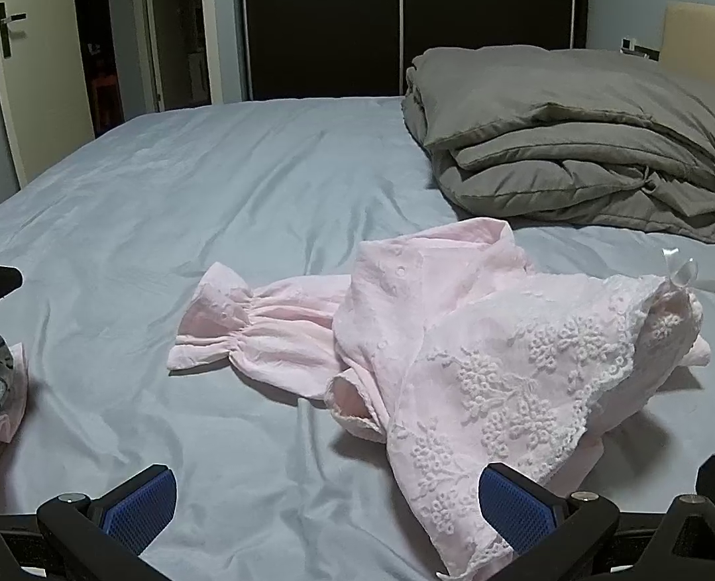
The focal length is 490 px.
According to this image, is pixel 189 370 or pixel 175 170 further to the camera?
pixel 175 170

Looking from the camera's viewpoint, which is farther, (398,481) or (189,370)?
(189,370)

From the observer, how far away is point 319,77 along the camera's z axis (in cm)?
240.0

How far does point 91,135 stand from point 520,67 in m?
2.48

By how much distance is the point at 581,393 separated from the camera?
0.23 meters

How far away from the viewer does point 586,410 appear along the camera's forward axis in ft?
0.75

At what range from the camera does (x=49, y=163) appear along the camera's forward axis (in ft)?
6.60

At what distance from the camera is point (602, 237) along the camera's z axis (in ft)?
2.17

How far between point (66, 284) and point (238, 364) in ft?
0.99

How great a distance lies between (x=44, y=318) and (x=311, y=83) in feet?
7.40

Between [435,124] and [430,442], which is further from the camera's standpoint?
[435,124]

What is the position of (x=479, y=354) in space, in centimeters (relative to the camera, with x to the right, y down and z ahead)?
(6.9, 3.5, 27.4)

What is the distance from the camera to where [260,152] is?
0.96m

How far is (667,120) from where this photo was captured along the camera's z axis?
71.2 cm

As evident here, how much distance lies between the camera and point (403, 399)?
281 mm

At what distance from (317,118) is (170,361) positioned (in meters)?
1.00

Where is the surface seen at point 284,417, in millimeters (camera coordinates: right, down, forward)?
(-53, 91, 347)

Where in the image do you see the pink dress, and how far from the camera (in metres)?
(494, 360), 0.267 metres
